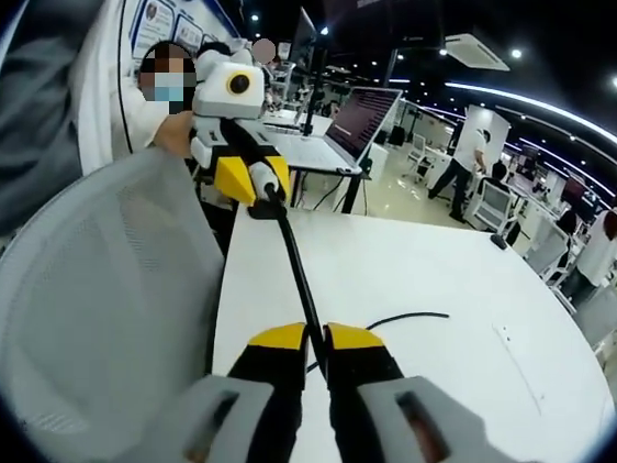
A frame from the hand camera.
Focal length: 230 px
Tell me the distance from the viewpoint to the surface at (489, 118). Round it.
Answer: The surface at (489, 118) sits about 396 centimeters away.
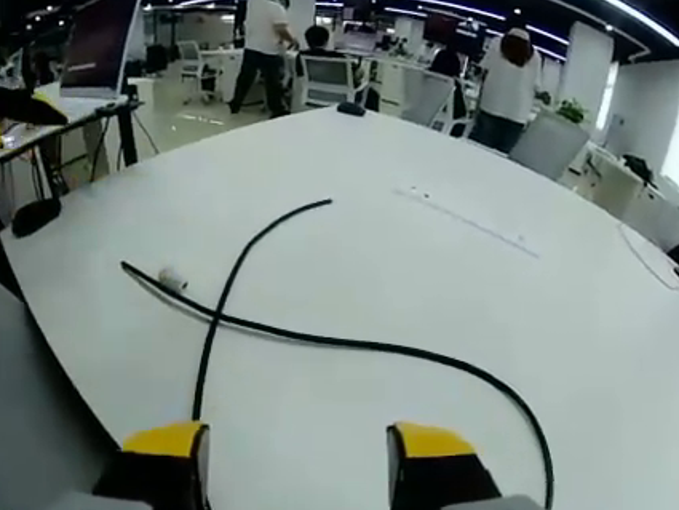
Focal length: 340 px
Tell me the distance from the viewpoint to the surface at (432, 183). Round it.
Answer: The surface at (432, 183) sits about 68 centimeters away.
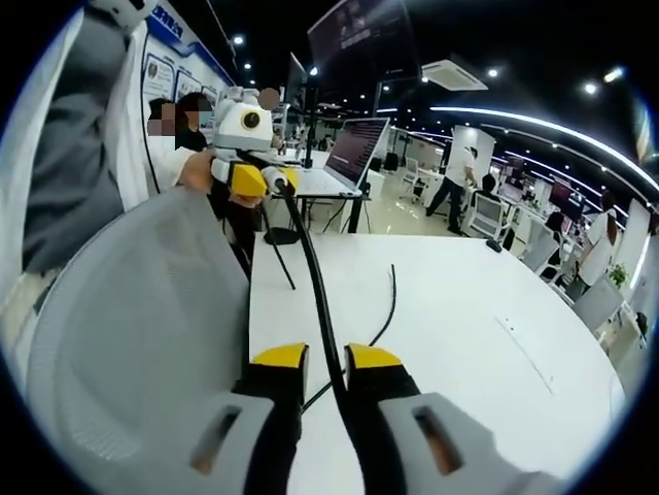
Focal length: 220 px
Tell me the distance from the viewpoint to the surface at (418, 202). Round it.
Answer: The surface at (418, 202) sits about 445 centimeters away.
